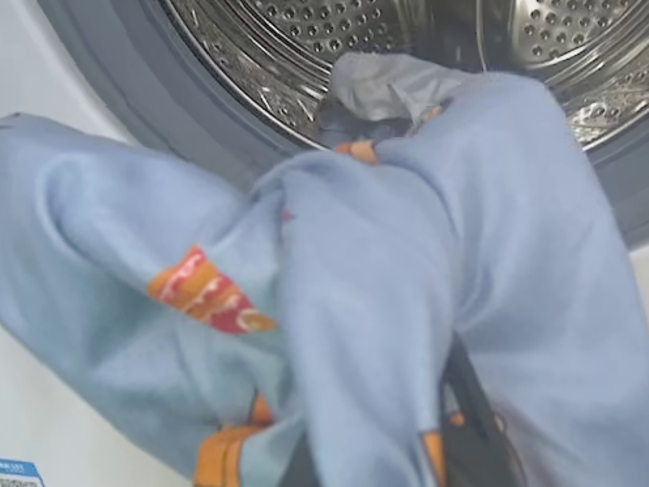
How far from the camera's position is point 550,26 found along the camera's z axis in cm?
53.7

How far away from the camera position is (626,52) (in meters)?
0.529

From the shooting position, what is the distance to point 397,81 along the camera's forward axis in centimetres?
42.4

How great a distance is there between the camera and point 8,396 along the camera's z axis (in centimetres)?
36.5

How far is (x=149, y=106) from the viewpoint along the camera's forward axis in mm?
270

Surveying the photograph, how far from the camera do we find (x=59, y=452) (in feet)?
1.302

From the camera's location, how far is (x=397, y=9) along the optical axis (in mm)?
538

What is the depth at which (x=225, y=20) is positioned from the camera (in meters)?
0.564
